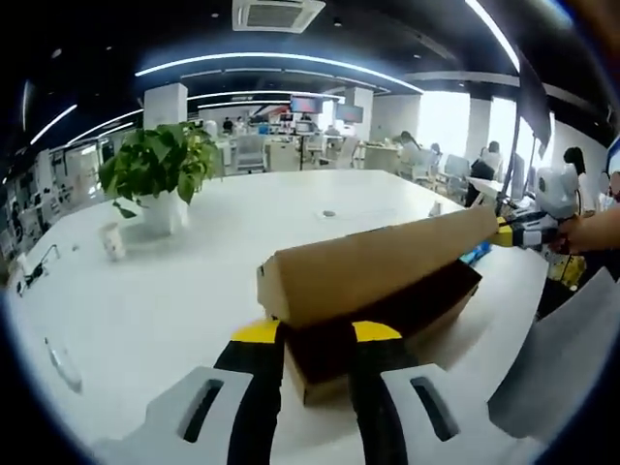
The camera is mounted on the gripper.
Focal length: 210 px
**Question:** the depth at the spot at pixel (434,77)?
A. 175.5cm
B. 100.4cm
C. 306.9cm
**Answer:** C

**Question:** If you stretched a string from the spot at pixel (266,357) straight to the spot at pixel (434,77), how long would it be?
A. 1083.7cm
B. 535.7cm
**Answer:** B

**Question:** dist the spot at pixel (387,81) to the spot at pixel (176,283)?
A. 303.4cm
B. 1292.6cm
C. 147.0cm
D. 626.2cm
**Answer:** D

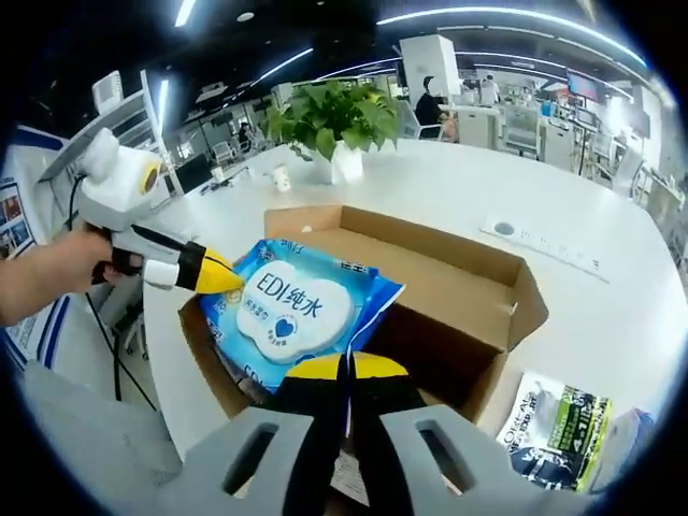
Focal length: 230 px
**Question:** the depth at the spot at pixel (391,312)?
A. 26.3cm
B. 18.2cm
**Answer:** B

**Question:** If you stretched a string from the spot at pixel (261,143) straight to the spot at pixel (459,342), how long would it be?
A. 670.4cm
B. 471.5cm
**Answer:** A

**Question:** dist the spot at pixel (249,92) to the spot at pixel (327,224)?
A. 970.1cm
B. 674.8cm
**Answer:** B

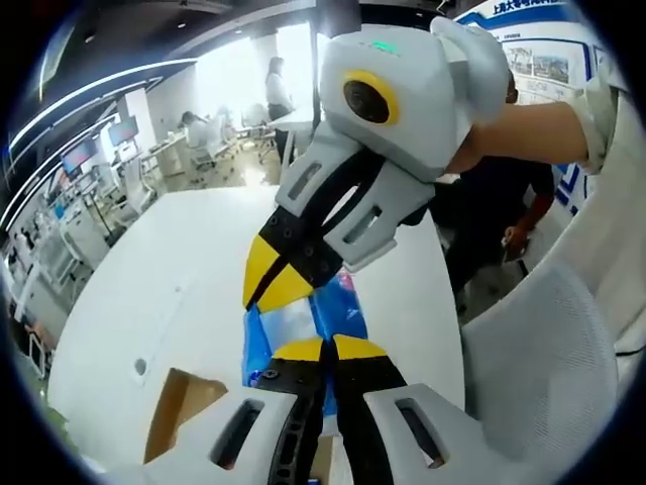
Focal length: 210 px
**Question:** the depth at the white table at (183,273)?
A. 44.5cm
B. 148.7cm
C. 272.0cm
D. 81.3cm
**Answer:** A

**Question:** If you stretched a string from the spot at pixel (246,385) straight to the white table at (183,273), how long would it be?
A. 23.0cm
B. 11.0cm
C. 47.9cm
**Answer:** C

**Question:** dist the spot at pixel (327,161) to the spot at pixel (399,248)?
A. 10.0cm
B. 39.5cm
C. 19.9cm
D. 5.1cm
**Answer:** B

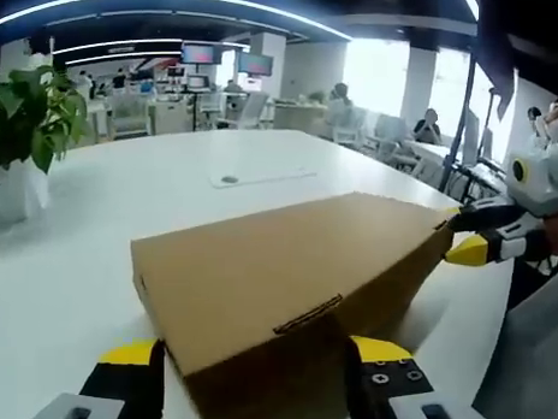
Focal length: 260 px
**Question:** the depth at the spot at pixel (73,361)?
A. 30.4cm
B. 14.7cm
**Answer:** B

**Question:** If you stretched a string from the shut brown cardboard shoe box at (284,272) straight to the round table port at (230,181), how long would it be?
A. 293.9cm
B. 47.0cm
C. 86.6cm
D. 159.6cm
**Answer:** B

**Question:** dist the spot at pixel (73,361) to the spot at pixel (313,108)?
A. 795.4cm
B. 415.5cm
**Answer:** B

